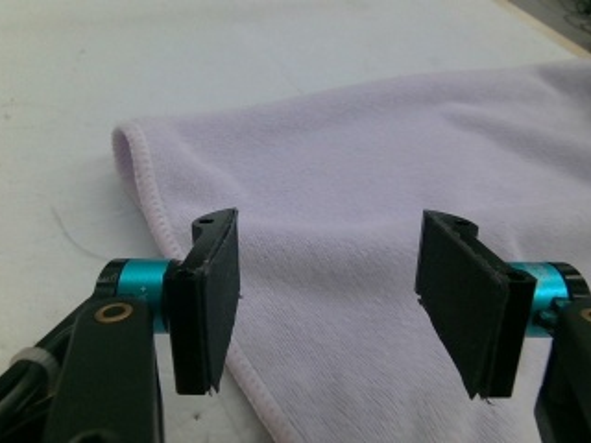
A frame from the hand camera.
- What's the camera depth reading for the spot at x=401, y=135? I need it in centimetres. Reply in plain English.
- Close to 23.6 centimetres.
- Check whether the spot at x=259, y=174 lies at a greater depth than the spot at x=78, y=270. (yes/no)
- yes
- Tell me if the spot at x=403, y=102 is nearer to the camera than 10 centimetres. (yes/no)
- no
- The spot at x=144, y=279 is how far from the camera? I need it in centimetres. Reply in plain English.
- Estimated at 7.8 centimetres.
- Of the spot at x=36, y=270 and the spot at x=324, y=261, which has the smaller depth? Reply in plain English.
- Looks like the spot at x=36, y=270.
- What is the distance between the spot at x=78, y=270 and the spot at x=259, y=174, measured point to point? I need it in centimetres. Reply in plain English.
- ~8.8 centimetres
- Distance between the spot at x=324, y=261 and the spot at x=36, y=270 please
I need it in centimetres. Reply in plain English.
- My estimate is 10.3 centimetres.
